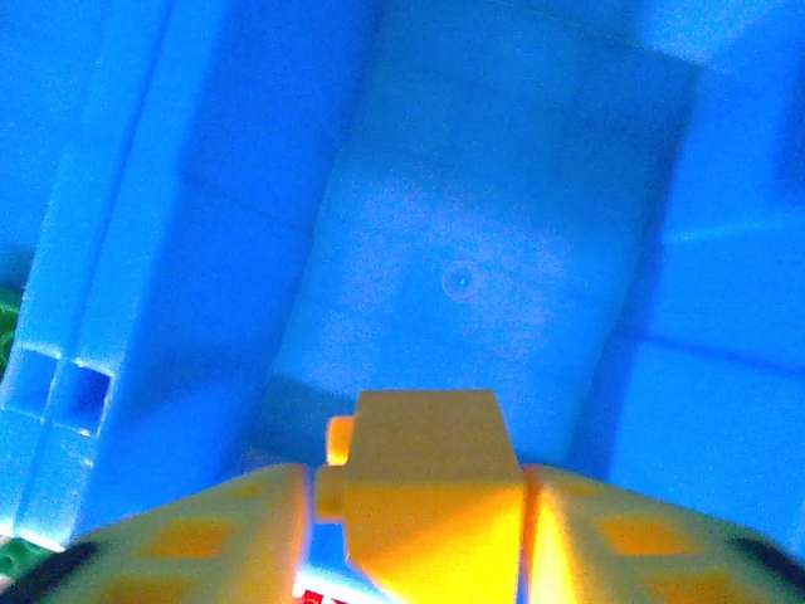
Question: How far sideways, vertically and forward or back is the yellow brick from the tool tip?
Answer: Right: 0.1 inches, up: 0.5 inches and back: 0.2 inches

